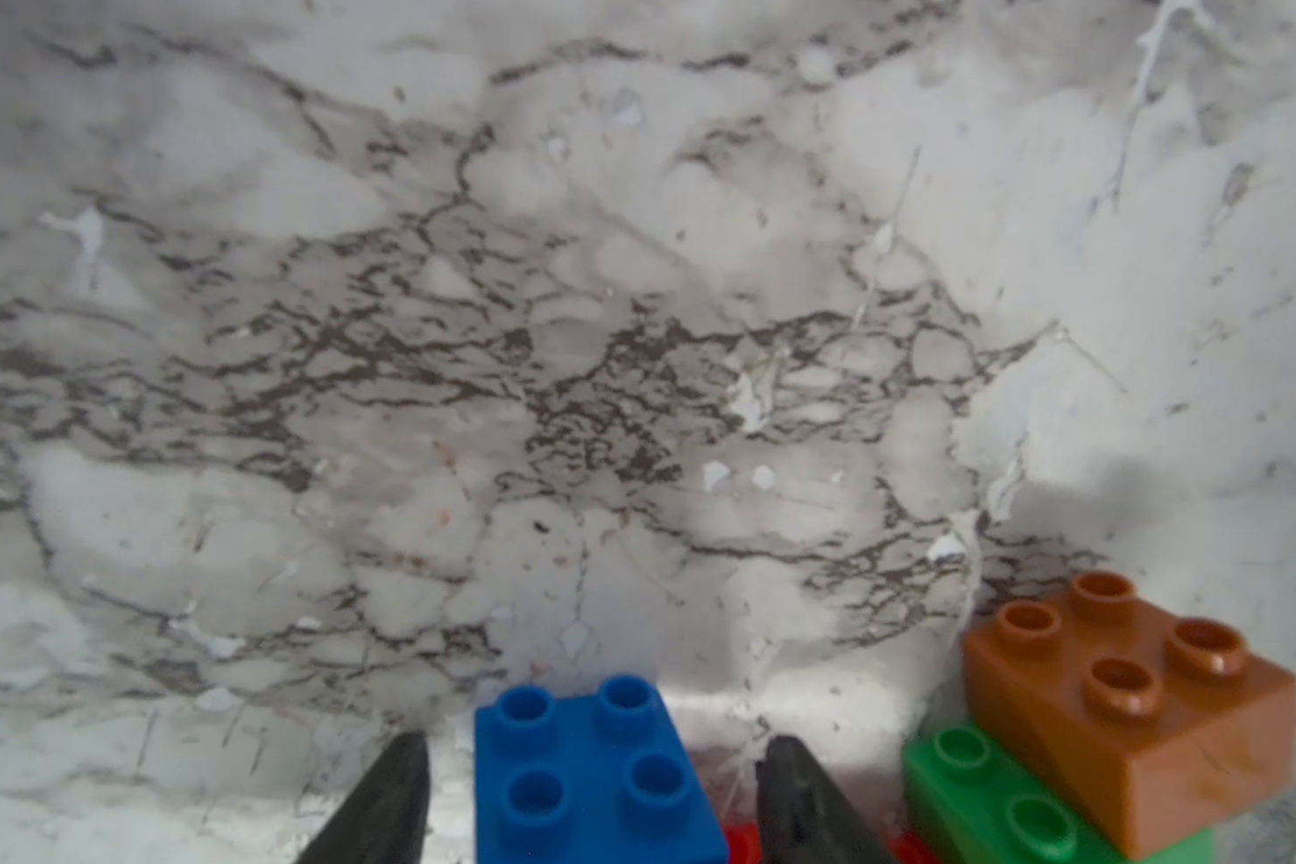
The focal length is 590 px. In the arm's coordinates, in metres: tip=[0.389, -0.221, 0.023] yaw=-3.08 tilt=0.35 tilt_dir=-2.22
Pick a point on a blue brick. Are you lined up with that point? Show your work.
Blue brick: at (588, 799)
Going straight down, the gripper lands at: (590, 758)
Offset right in the picture ≈ -0.004 m
Offset up in the picture ≈ 0.005 m (measured in the arm's xy plane; from this camera angle, the point appears below the landing spot)
Picture right, in the arm's axes = (cos(yaw), sin(yaw)) = (cos(-3.08), sin(-3.08)) = (-0.998, -0.062)
Picture up, in the arm's axes = (-sin(yaw), cos(yaw)) = (0.062, -0.998)
Move = offset right × picture right + offset up × picture up = -0.004 × (-0.998, -0.062) + 0.005 × (0.062, -0.998) = (0.004, -0.005) m
New position = tip + move = (0.389, -0.221) + (0.004, -0.005) = (0.393, -0.226) m
Length of the move = √(0.004² + (-0.005)²) = 0.006 m
Lined up (within 0.02 m)? 0.006 < 0.02, so yes
